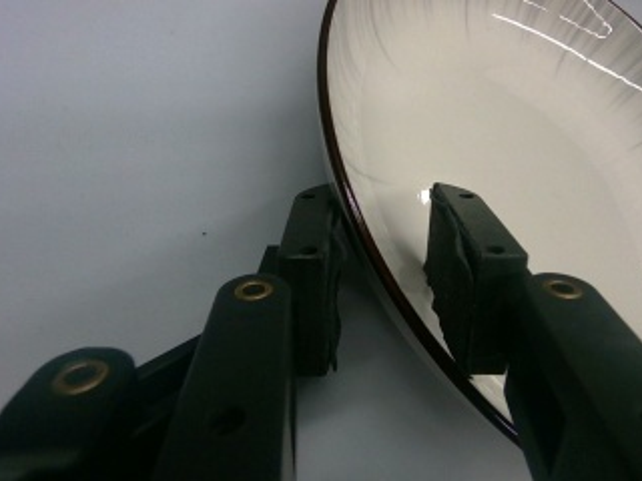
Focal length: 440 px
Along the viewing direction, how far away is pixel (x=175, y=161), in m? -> It's 0.106 metres away.
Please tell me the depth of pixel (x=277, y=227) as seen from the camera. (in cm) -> The camera is 10.9 centimetres from pixel (x=277, y=227).
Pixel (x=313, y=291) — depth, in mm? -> Around 69 millimetres.
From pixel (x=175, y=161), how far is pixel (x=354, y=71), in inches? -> 2.0 inches or so.
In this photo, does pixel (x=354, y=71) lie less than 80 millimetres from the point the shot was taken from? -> No
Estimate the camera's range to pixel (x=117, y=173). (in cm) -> 10.0 centimetres, roughly.
